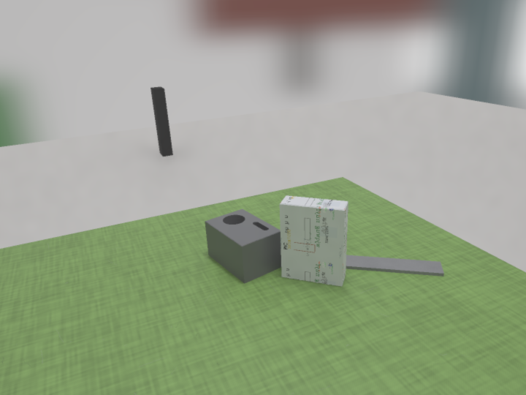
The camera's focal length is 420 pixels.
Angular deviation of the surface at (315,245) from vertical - 0 degrees
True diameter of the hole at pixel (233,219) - 2.3 cm
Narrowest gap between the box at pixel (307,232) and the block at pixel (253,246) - 0.4 cm
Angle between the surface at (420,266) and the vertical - 90 degrees
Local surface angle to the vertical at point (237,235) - 90 degrees
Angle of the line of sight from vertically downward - 67 degrees
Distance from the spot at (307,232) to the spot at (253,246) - 5.2 cm
